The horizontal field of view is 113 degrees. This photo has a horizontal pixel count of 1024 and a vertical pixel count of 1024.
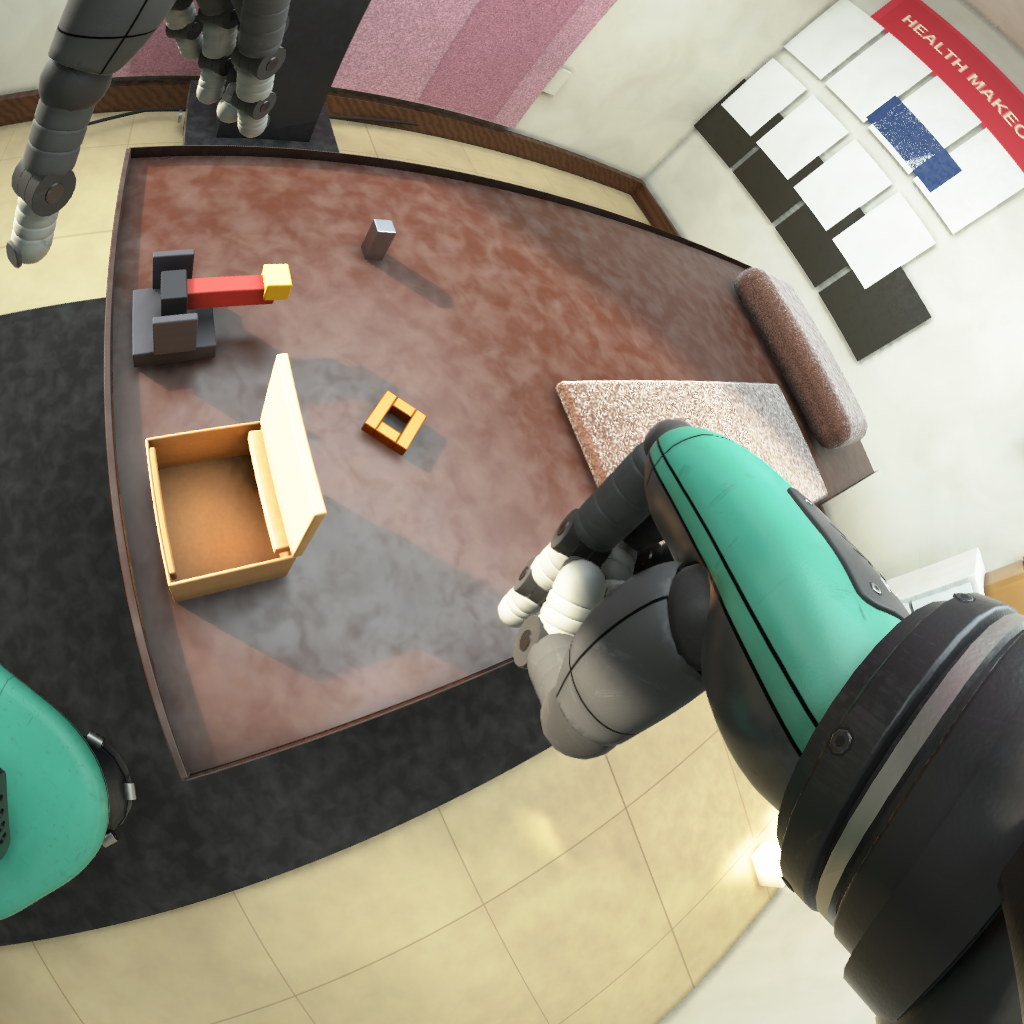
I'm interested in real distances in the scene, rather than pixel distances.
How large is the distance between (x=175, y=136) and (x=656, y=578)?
7.831 feet

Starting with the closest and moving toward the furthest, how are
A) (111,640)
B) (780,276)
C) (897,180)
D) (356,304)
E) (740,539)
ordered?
(740,539) → (356,304) → (111,640) → (897,180) → (780,276)

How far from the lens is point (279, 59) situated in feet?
0.43

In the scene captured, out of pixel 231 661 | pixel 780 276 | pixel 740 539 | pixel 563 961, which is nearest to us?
pixel 740 539

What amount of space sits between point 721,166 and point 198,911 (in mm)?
4097

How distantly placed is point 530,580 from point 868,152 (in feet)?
10.62

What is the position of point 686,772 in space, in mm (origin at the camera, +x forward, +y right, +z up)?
(1588, 609, -909)

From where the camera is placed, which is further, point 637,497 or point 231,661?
point 231,661

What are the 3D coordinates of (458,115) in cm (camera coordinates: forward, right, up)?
(214.9, -27.9, 206.5)

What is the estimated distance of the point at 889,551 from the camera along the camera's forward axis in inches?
92.04

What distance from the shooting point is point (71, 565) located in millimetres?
862

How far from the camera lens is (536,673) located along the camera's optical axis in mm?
140

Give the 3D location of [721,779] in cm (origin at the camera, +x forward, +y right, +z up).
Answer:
(166.3, 78.6, -100.3)

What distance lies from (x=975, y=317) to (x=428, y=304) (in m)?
2.69

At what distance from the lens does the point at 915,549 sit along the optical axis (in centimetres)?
221.0

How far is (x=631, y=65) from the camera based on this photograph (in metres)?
2.05

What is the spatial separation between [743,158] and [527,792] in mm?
3462

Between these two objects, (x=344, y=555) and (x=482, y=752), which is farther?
(x=482, y=752)

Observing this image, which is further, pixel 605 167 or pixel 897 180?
pixel 605 167

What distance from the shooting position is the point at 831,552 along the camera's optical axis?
83 millimetres

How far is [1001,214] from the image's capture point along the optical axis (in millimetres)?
1418

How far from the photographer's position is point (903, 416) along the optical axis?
84.89 inches

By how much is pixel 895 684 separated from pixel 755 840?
2268 millimetres
